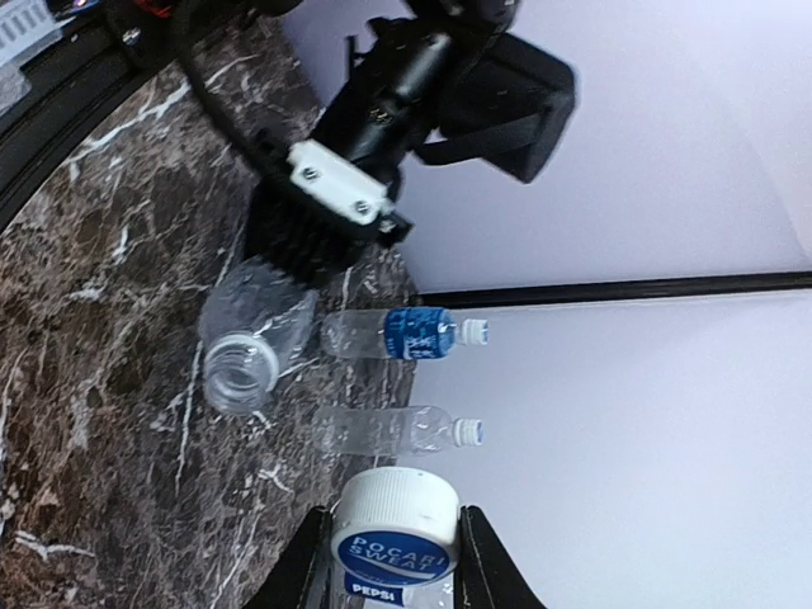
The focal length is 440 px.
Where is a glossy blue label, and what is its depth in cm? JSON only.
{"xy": [385, 557], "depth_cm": 8.2}
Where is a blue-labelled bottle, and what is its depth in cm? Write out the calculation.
Pixel: (410, 333)
Endpoints: (404, 307), (404, 358)
Apparent size = 358 - 307 = 51 px
Real size ≈ 6.1 cm
Depth = focal length × real size / apparent size = 440 × 6.1 / 51 = 52.6 cm
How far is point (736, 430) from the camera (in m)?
0.59
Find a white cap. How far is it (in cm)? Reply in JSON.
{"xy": [396, 519], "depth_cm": 7.8}
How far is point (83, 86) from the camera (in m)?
0.25
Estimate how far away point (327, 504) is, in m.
0.55
